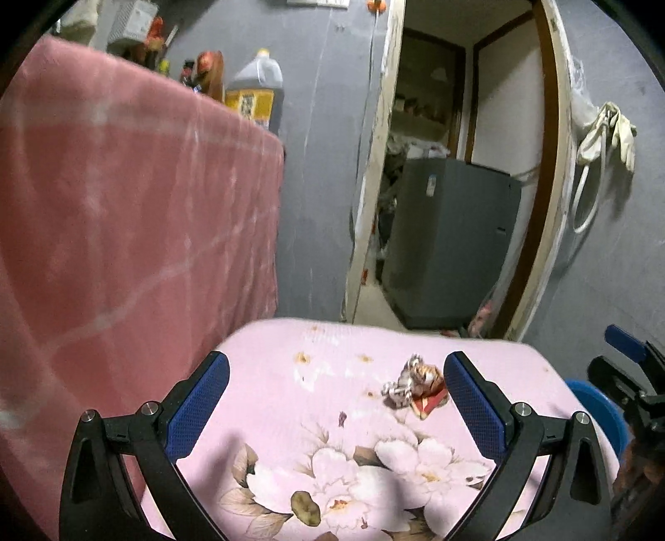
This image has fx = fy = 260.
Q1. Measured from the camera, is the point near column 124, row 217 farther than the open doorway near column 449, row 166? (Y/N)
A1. N.

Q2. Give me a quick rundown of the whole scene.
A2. Two black gripper fingers with blue pads are over a pink surface printed with white flowers, with a crumpled shiny wrapper lying on it. A pink covering hangs on the left, with a jug and other items on top of it. Behind, a doorway in a grey wall shows a big dark grey boxy unit, and white gloves hang on the wall to the right.

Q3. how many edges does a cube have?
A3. 12 edges

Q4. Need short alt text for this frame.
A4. Gripper over a pink floral tabletop

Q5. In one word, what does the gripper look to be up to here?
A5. Grasping

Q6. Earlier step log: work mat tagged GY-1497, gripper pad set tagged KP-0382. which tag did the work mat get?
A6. GY-1497

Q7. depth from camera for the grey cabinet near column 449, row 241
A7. 104.8 cm.

